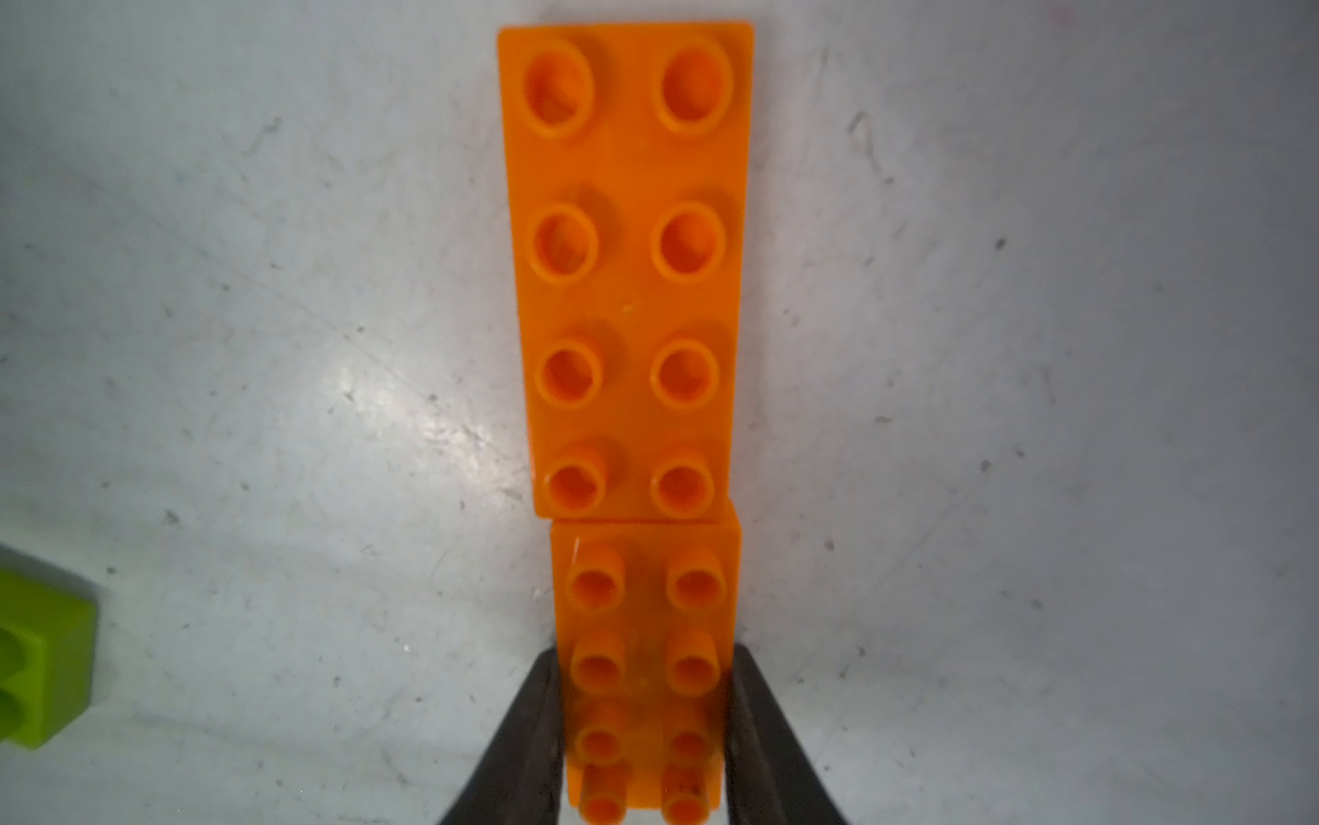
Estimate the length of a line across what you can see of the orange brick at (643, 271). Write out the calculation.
Real size ≈ 3.1 cm
Edge pixels: (516, 273), (740, 271)
Apparent size = √((740 - 516)² + (273 - 271)²) = 224 px
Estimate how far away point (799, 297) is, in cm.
7.4
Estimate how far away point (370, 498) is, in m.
0.086
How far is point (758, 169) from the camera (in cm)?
6.9
